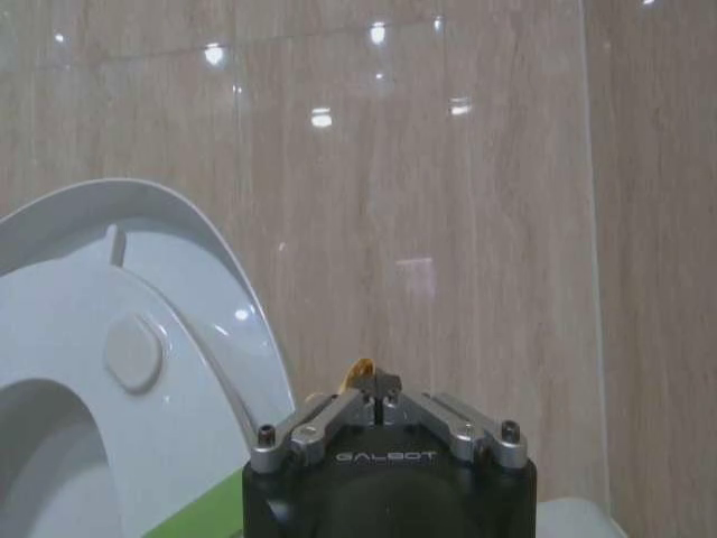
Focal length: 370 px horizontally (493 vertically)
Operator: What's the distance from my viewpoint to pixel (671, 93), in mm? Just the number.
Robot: 343
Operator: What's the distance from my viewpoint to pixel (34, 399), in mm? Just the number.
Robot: 231
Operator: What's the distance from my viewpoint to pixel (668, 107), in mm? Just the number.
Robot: 348
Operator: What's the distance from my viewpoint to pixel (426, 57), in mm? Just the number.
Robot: 478
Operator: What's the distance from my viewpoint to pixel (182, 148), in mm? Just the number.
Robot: 509
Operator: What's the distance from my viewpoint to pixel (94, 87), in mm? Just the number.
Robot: 524
